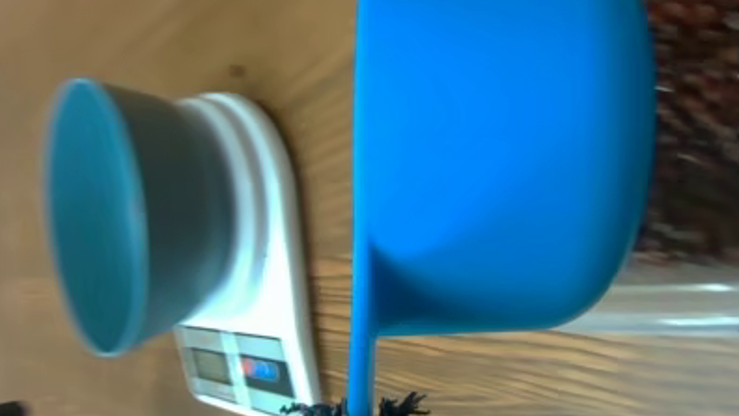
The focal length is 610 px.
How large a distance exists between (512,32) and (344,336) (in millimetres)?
285

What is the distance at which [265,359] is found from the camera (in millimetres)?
384

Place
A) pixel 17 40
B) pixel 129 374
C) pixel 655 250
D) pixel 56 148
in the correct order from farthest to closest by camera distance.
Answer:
1. pixel 17 40
2. pixel 129 374
3. pixel 56 148
4. pixel 655 250

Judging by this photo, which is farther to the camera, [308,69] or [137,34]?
[137,34]

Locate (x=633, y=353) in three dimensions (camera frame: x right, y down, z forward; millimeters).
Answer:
(101, 56, 230)

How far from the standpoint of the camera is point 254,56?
40.3 cm

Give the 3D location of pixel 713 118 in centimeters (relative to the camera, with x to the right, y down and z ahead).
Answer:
(9.7, -2.5, 17.0)

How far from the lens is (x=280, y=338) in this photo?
36.5 cm

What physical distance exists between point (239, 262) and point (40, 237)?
1.870 ft

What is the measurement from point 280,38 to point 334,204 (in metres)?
0.113

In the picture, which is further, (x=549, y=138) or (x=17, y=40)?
(x=17, y=40)

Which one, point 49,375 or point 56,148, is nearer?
point 56,148

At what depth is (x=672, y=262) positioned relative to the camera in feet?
0.595

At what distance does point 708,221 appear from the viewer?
17.1 centimetres

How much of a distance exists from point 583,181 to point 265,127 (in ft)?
0.983

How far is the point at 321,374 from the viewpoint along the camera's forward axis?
1.224 feet

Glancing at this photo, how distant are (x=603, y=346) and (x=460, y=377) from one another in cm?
7.9

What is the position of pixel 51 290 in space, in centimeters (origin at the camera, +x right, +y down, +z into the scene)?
(-41.3, 10.7, 78.4)

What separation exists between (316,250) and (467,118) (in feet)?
0.935

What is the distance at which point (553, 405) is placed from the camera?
25.7cm

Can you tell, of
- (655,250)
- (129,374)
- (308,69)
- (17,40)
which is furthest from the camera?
(17,40)

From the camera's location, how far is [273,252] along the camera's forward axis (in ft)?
1.190

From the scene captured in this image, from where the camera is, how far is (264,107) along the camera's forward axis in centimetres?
39.9
